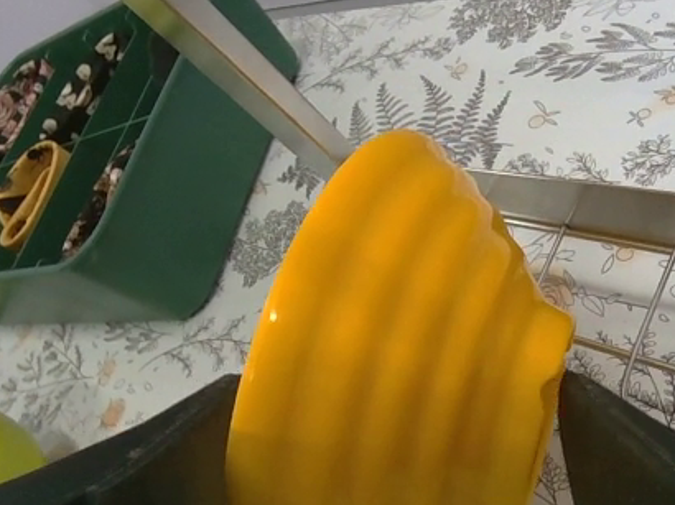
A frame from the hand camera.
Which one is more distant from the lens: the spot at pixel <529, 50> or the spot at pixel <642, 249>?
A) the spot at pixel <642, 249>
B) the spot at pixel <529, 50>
B) the spot at pixel <529, 50>
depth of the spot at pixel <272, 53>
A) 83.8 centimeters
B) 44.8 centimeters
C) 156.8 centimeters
B) 44.8 centimeters
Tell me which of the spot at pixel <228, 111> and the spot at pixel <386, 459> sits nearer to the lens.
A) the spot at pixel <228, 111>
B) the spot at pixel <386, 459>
B) the spot at pixel <386, 459>
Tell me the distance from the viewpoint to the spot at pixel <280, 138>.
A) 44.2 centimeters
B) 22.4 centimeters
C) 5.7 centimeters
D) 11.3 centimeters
B) 22.4 centimeters
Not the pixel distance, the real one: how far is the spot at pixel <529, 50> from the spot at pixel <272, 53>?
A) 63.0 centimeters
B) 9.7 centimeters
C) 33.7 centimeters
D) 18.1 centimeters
D) 18.1 centimeters
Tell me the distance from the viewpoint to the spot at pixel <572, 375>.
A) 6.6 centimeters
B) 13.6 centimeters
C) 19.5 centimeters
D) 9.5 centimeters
B) 13.6 centimeters
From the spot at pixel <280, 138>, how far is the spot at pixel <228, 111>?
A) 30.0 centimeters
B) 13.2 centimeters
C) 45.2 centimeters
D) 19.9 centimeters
D) 19.9 centimeters
